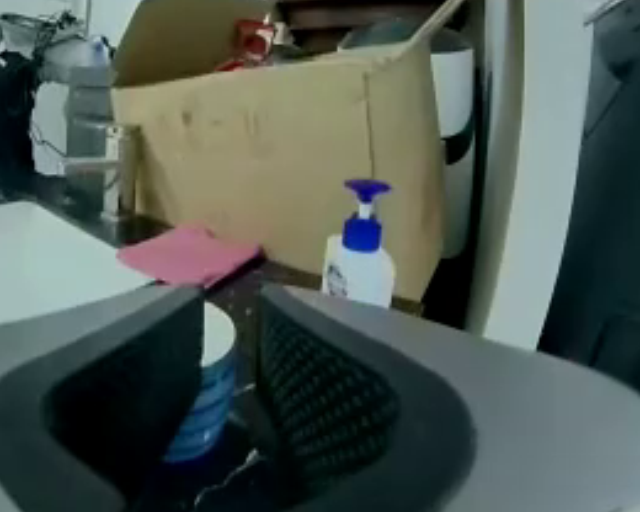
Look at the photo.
(1) Say how far the surface at 247,18 is from the surface at 227,249. Tell me briefly.
Solution: Somewhere around 61.9 cm.
(2) How far is the surface at 247,18 from me, looking through this camera? Tell me briefly.
Solution: 77.1 cm, roughly.
(3) Which sits in front relative to the camera, the surface at 254,92 or the surface at 227,249? Tell me briefly.
Solution: I'd say the surface at 254,92.
(4) Who's farther from the camera here, the surface at 249,281 or the surface at 377,230? Tell me briefly.
Solution: The farther one is the surface at 249,281.
